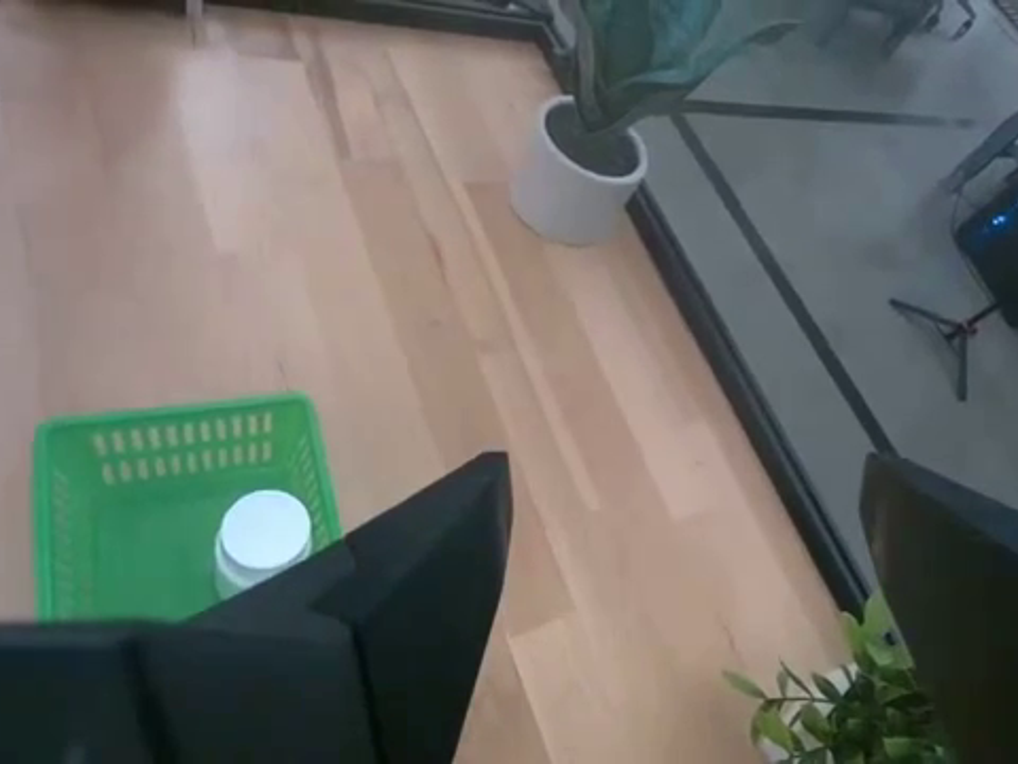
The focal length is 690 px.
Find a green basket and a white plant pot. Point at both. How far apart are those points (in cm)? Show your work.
Green basket: pixel (147, 474), depth ≈ 34.6 cm
White plant pot: pixel (571, 200), depth ≈ 53.6 cm
Difference across the image ≈ 27.8 cm
Depth difference = 53.6 − 34.6 = 19.0 cm
Distance = √(difference across the image² + depth difference²) = √(27.8² + 19.0²) = 33.7 cm
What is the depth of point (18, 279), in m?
0.375
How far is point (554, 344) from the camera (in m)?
0.516
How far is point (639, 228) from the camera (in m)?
0.621
